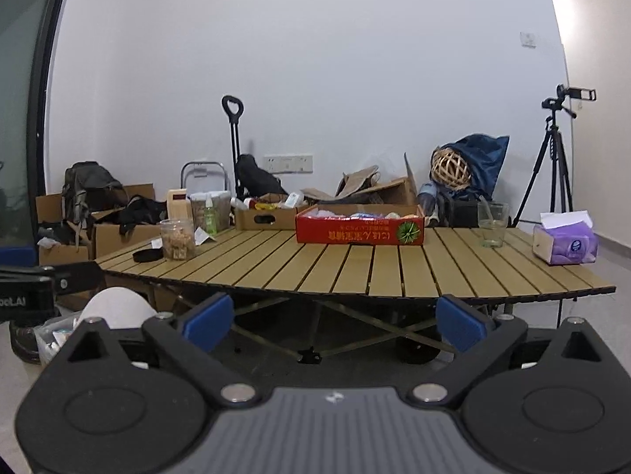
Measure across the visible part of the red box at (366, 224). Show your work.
Physical size ≈ 32.5 cm
Edge pixels: (296, 224), (424, 225)
Apparent size = √((424 − 296)² + (225 − 224)²) = 128 px
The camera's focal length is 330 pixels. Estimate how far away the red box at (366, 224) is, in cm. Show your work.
Distance = focal length × physical size / apparent size = 330 × 32.5 / 128 = 83.8 cm
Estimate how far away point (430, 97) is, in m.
1.467
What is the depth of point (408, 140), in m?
1.520
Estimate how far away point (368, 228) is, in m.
0.811
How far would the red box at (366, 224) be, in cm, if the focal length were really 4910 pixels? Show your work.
Distance = focal length × physical size / apparent size = 4910 × 32.5 / 128 = 1246.7 cm
